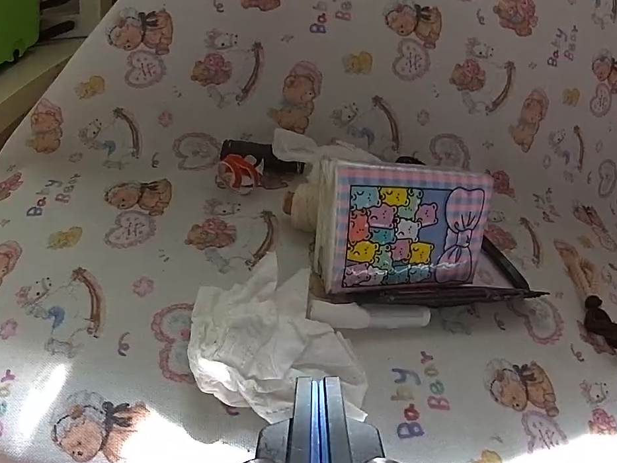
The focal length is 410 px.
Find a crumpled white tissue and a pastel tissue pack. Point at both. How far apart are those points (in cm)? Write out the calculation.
Crumpled white tissue: at (262, 338), depth ≈ 14.2 cm
Pastel tissue pack: at (407, 231), depth ≈ 16.1 cm
Offset in the image plane ≈ 6.9 cm
Depth offset = 16.1 - 14.2 = 1.9 cm
Distance = sqrt(offset in the image plane^2 + depth offset^2) = sqrt(6.9^2 + 1.9^2) = 7.2 cm
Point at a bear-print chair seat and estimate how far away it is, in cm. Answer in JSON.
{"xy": [82, 238], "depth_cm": 17.6}
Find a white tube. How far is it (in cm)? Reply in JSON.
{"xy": [367, 315], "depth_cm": 16.1}
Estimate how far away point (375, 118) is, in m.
0.250
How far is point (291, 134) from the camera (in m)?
0.225
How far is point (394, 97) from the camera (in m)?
0.243
